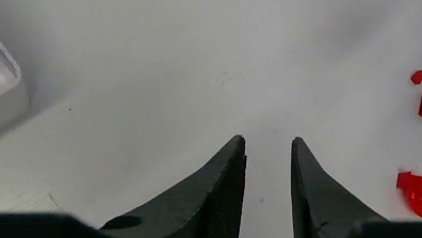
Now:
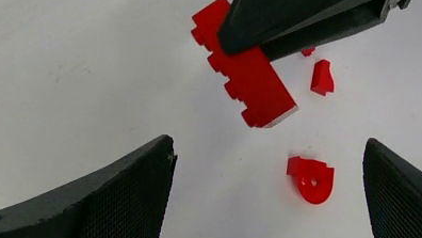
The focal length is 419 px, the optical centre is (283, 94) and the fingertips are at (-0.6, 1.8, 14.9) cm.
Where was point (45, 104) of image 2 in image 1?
[213, 103]
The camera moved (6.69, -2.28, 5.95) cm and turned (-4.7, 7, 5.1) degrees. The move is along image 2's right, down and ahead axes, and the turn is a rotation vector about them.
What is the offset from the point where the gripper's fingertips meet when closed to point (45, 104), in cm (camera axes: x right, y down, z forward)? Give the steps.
Same point in image 1: (213, 103)
Lens distortion: small
Corrected for the turn = (213, 103) rotated by (4.7, -7, -5.1) degrees = (159, 77)
Disparity in x = 159 - 45 = 114 px
Pixels from centre = 159 - 283 = -124 px
Depth = (focal length * move right - pixels from centre * move ahead) / disparity = (419 * 6.69 - (-124) * 5.95) / 114 = (2803.11 - (-737.8)) / 114 = 3540.91 / 114 = 31.1 cm
Right of the camera ≈ -17.9 cm
Down from the camera ≈ 0.7 cm
Offset = (right, down, depth) - fingertips = (-17.9, 0.7, 31.1) - (-0.6, 1.8, 14.9) = (-17.3, -1.1, 16.2) cm
Between the fingers? no
